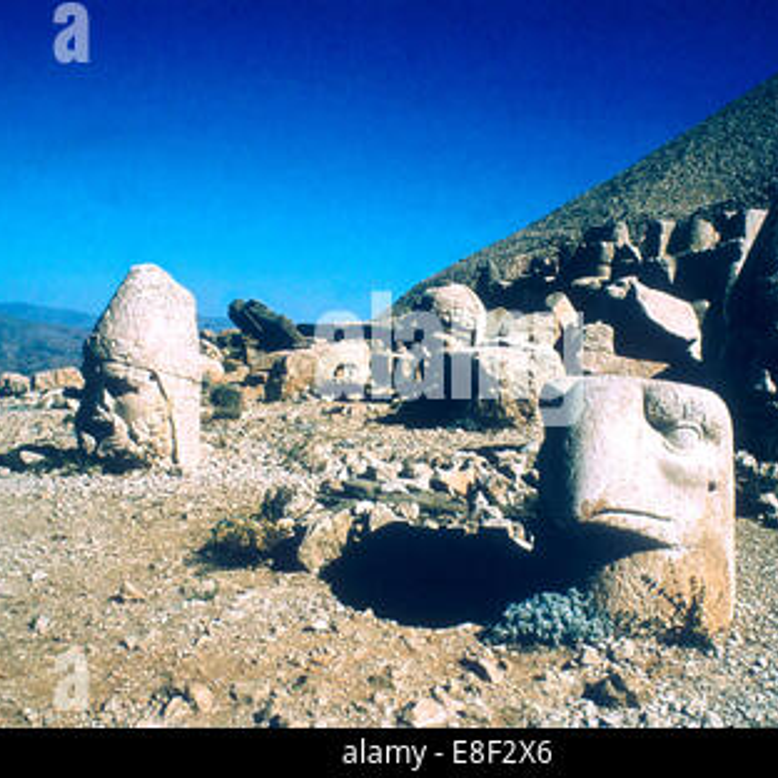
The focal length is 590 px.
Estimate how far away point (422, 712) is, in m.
2.92
